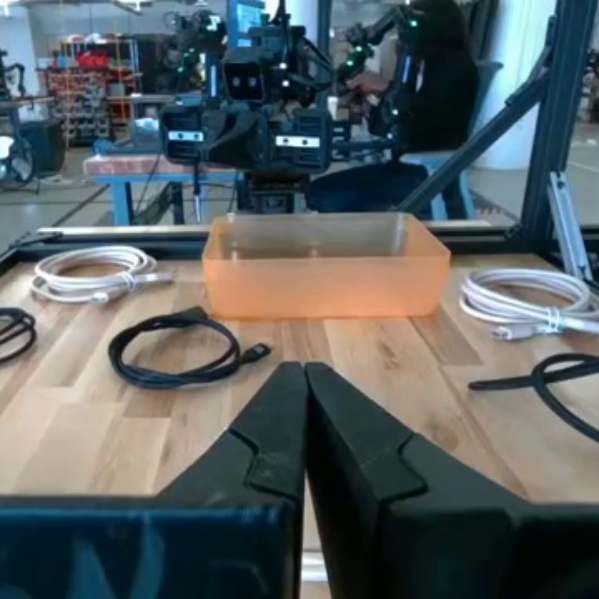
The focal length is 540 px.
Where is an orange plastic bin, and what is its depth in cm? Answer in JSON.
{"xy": [293, 265], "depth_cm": 52.0}
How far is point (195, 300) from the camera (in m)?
0.623
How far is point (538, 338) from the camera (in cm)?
51.1
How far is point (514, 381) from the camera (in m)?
0.401
